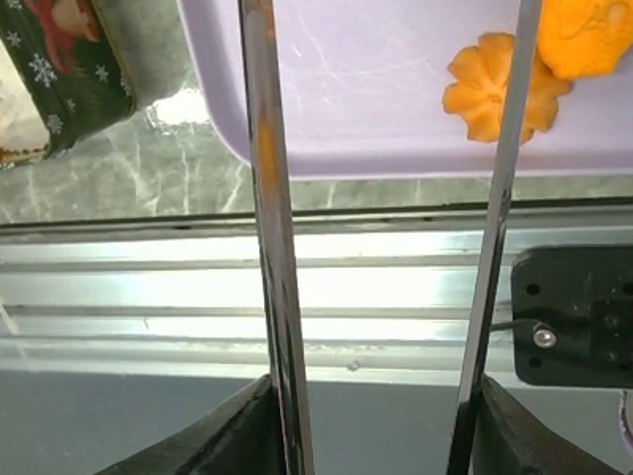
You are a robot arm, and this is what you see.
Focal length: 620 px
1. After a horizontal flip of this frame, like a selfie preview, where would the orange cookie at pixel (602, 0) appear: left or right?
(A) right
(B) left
B
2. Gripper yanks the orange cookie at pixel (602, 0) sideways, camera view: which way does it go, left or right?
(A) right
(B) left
B
